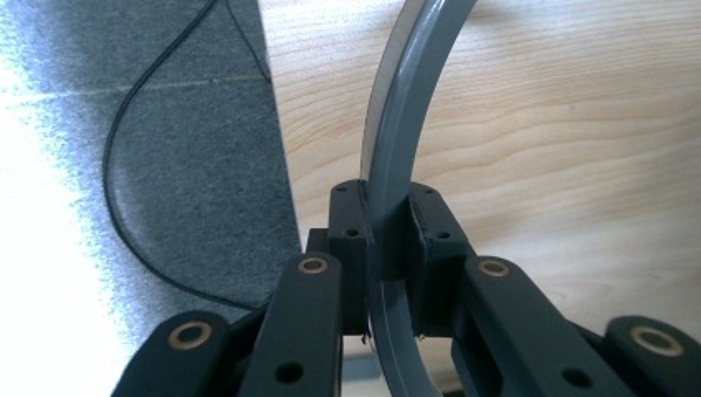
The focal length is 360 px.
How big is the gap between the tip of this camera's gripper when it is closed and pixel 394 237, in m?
0.018

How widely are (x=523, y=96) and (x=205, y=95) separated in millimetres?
731

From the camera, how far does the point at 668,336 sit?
59 mm

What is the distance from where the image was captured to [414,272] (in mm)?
87

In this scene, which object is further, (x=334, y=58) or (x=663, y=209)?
(x=663, y=209)

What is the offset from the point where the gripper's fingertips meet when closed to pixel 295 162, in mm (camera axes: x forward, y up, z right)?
(107, 29, -43)

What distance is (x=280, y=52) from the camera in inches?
8.02

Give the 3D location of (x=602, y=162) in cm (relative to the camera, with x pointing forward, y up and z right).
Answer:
(24.7, 2.5, 17.5)

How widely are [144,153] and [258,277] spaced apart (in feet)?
1.297

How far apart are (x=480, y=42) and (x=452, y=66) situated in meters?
0.022

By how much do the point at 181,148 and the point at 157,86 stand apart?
0.453ft

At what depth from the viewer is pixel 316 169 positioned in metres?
0.223

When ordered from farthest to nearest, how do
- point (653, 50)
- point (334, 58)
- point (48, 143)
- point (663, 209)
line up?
point (48, 143) > point (663, 209) > point (653, 50) > point (334, 58)

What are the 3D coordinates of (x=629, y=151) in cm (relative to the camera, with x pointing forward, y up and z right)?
(24.7, 3.3, 19.4)

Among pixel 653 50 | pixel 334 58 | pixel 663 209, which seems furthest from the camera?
pixel 663 209

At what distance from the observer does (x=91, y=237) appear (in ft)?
2.741

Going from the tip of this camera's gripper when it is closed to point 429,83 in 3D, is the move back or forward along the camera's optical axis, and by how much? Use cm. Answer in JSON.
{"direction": "back", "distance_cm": 2.7}

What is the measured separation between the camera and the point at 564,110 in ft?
0.768

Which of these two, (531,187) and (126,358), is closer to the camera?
(531,187)

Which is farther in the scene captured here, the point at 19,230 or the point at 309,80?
the point at 19,230

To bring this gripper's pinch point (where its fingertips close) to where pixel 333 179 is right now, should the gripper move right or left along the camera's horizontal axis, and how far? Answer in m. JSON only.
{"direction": "left", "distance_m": 0.020}

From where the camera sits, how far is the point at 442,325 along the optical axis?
8.3cm

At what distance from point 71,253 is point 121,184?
0.689 feet

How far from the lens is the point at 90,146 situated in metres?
0.789

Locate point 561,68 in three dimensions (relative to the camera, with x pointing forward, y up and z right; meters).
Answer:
(0.226, 0.083, 0.134)

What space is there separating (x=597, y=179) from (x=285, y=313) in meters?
0.266

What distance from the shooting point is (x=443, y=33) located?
0.275 feet
